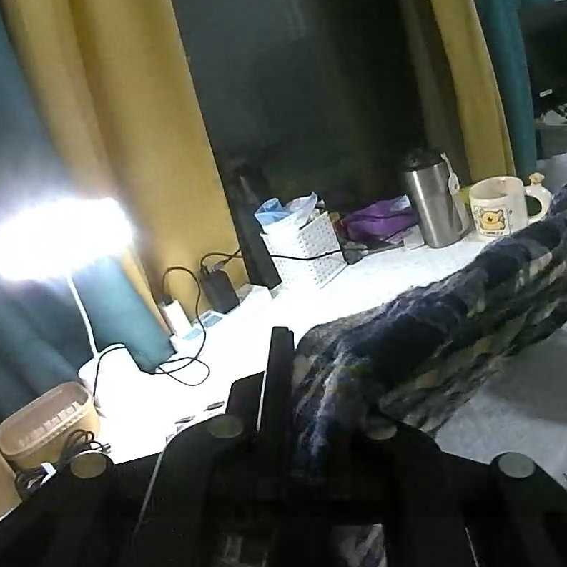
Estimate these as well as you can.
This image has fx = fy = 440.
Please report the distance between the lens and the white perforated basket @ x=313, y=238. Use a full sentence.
The range from the camera to the white perforated basket @ x=313, y=238 is 75.2 cm.

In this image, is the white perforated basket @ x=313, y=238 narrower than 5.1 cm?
no

